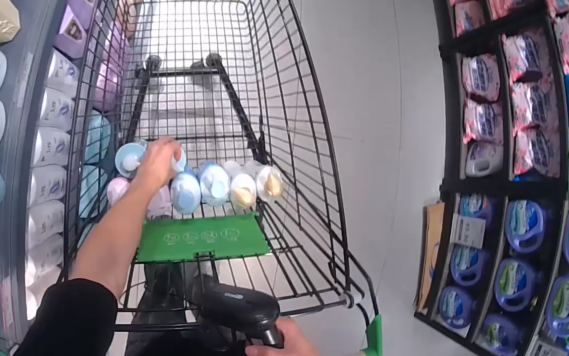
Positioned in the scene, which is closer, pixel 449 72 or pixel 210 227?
pixel 210 227

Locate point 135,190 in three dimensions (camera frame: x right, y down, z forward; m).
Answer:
(-0.239, 0.021, 0.457)

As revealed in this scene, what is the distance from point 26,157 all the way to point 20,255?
0.18 meters

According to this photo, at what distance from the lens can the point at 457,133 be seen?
1557mm

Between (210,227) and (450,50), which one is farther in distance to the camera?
(450,50)

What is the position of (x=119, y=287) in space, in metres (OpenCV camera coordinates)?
(-0.188, 0.134, 0.312)

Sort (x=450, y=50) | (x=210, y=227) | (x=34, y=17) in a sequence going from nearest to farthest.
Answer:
(x=34, y=17)
(x=210, y=227)
(x=450, y=50)

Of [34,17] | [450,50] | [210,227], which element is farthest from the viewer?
[450,50]

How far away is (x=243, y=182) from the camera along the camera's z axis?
0.69m

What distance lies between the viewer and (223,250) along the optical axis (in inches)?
22.65

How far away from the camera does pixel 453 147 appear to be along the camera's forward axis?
5.238ft

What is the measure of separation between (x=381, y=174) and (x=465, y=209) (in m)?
0.54

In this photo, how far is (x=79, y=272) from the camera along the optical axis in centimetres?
27.0

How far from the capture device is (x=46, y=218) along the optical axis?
0.56 m

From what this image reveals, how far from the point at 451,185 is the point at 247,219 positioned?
1.38m

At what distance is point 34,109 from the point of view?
395 mm

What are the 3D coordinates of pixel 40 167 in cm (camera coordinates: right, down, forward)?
(-52.2, -1.9, 51.7)

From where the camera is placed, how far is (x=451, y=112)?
62.36 inches

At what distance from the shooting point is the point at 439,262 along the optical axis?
1569 mm

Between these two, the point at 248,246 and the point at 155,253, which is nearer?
the point at 155,253

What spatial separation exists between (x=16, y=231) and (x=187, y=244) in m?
0.33

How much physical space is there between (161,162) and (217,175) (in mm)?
134

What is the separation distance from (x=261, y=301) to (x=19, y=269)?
43.8 centimetres
